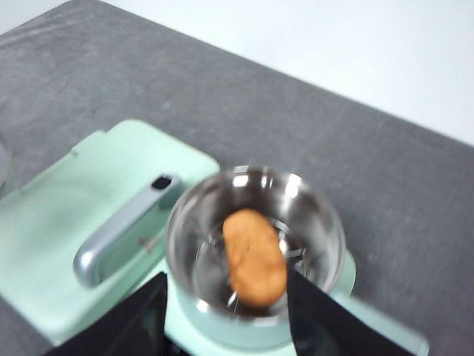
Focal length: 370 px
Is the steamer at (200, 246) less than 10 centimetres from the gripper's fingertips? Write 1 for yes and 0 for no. 0
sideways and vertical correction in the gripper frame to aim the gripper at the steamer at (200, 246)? left: 2.5 centimetres, down: 10.8 centimetres
